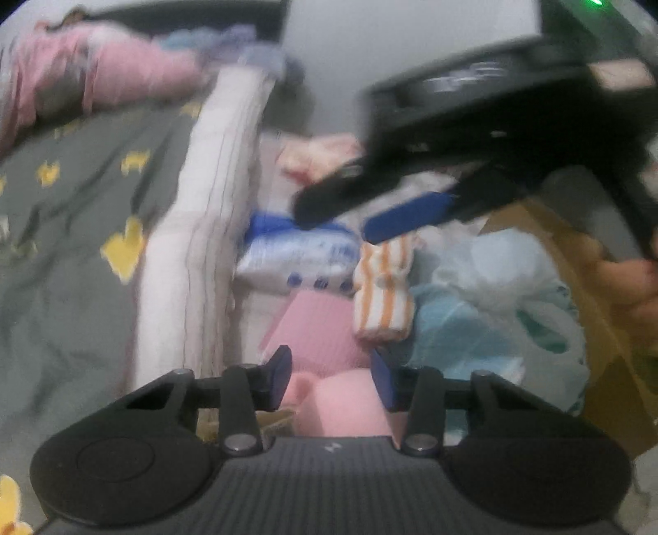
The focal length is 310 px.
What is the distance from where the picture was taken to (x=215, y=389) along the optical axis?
0.089 metres

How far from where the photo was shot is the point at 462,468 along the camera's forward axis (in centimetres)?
4.8

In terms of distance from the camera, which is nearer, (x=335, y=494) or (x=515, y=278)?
(x=335, y=494)

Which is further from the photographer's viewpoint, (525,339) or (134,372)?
(525,339)

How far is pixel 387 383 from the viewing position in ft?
0.335

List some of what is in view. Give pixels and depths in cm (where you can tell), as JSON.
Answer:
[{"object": "wipes packet", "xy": [296, 255], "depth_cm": 29.3}, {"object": "bed", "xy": [82, 231], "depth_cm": 24.4}, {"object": "plastic bag", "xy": [510, 280], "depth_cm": 24.4}, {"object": "rolled towel", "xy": [385, 301], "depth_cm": 22.9}, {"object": "cardboard box", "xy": [609, 354]}]

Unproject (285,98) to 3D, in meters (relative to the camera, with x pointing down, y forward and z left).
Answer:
(-1.128, 1.668, 0.293)

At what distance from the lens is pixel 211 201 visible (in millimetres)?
283

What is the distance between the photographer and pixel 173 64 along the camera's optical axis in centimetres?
54.1

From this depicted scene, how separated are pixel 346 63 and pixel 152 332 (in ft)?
6.291

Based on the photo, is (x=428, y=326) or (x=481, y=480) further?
(x=428, y=326)

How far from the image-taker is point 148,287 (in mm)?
198

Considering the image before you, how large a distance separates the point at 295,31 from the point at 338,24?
255 millimetres

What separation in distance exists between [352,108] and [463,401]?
2.025 meters

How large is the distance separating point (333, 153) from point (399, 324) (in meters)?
0.345

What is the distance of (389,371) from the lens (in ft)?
0.343

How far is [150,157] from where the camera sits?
32.2cm

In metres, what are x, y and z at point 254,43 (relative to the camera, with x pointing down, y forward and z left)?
(-1.206, 1.194, 0.401)
